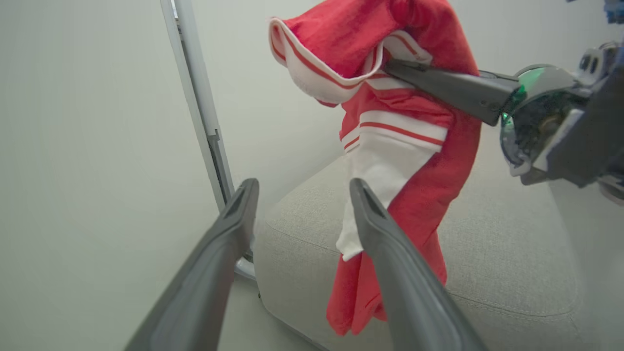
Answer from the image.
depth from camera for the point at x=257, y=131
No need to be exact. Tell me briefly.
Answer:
Close to 32 in.
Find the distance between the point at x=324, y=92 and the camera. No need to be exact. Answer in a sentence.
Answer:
It's about 5 in away.
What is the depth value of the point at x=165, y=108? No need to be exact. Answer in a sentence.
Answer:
It's about 22 in away.
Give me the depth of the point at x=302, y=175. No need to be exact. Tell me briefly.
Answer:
Depth: 42 in.
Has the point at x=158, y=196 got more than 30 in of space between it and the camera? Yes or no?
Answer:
No
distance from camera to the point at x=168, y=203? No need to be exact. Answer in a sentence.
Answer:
It's about 23 in away.
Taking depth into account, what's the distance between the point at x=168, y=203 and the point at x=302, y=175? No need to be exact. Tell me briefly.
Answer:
23 in
